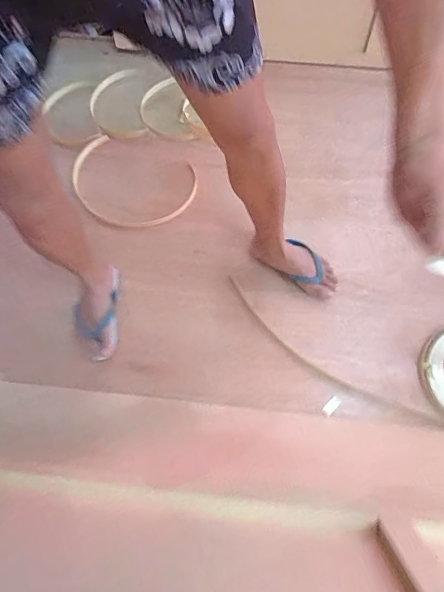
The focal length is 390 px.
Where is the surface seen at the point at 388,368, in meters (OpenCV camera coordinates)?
(0.407, 0.178, 0.963)

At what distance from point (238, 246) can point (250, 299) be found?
0.151 m

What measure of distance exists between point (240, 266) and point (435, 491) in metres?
0.659

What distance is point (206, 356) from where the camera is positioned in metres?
1.006

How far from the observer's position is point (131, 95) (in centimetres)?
124.7

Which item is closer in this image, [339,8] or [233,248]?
[233,248]

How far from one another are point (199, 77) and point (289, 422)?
2.292ft

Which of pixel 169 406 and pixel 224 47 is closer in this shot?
pixel 224 47

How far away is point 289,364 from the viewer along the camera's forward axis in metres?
0.962

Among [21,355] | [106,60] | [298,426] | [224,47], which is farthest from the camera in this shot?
[106,60]

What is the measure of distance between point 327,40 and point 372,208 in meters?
0.588

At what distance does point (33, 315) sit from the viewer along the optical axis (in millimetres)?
1173

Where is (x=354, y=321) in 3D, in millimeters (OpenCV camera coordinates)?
(342, 65, 1020)

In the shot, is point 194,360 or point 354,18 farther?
point 354,18

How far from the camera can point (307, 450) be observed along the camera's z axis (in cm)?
83.3

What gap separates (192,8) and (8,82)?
9.18 inches

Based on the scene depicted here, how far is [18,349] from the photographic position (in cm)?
111.8

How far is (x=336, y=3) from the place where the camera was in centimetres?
119.6

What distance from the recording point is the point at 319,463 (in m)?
0.815

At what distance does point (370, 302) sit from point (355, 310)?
0.144ft

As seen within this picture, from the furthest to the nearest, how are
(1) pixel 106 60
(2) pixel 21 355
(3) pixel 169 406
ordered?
(1) pixel 106 60
(2) pixel 21 355
(3) pixel 169 406

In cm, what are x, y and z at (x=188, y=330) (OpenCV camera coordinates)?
(-8.7, 9.0, 102.8)

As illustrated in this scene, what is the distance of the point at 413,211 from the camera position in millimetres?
418
